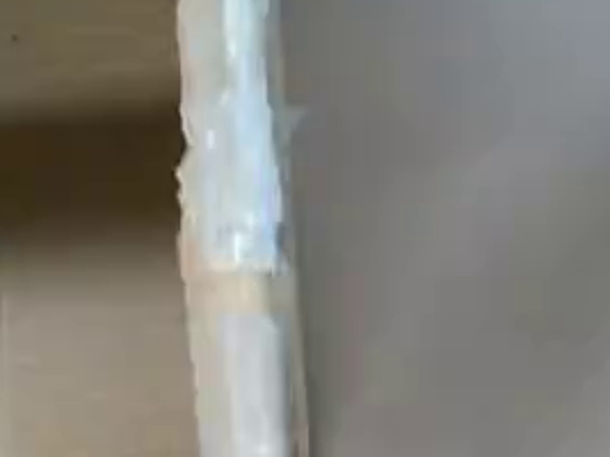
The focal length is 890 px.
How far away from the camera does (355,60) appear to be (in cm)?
36.7

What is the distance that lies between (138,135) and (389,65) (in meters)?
0.105

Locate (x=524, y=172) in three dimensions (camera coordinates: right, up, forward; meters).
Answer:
(0.089, 0.022, 0.359)

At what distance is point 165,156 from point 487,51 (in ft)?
0.450

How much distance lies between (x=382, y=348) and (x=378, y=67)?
0.114 m

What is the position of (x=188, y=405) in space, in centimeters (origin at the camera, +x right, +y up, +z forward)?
(-4.6, -7.1, 35.1)

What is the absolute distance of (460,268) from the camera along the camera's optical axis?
356 mm

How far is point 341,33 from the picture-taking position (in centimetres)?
36.8

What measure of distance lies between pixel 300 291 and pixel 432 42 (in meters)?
0.114

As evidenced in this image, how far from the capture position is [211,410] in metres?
0.148

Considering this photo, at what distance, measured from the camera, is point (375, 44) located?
36.7 cm

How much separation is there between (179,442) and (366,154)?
0.138m

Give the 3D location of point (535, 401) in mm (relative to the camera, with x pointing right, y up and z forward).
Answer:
(93, -70, 349)

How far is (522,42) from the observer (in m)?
0.366

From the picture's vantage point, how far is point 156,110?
1.196ft

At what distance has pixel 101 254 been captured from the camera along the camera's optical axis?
359 mm

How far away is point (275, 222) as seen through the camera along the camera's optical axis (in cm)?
15.2

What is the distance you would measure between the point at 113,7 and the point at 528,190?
7.22 inches
